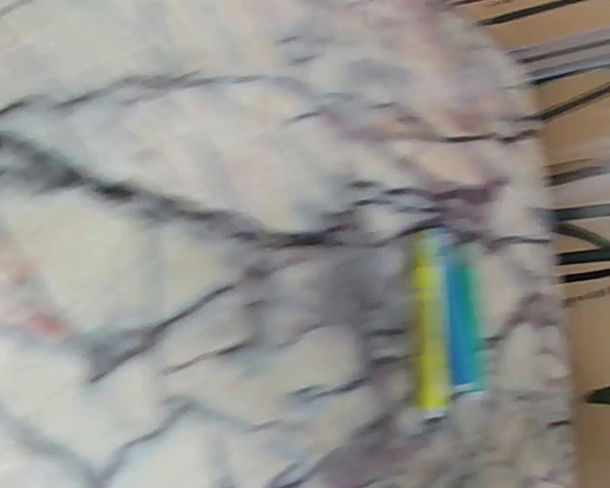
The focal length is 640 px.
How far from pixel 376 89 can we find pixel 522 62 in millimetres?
435

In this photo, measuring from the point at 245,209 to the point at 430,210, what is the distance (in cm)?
19.3

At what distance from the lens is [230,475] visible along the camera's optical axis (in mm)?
258

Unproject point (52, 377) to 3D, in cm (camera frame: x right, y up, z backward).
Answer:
(-8.8, -4.5, -20.2)

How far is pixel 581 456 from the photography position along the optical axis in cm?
71.7

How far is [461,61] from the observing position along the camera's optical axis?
0.548 meters

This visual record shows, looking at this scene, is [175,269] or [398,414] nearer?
[175,269]

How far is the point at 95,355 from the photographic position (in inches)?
8.57

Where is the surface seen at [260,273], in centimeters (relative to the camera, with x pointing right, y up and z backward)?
(-2.1, -1.3, -29.5)

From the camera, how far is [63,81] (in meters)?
0.223

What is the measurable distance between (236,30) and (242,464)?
0.209 meters

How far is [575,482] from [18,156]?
0.758 metres

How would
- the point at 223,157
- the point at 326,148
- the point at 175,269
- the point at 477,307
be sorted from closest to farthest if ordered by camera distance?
the point at 175,269, the point at 223,157, the point at 326,148, the point at 477,307

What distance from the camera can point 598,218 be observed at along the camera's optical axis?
2.372ft

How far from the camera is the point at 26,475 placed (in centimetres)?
18.6

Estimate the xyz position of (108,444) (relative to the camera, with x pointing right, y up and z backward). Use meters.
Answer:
(-0.073, -0.072, -0.215)

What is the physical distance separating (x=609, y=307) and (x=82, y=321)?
670 millimetres

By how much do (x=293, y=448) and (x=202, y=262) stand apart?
0.330ft

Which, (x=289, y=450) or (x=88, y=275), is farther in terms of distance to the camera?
(x=289, y=450)

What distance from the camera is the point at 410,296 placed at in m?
0.405

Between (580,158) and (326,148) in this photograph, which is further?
(580,158)

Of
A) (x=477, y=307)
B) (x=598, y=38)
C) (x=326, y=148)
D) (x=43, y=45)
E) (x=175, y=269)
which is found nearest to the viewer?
(x=43, y=45)

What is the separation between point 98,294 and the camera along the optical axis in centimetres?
22.4
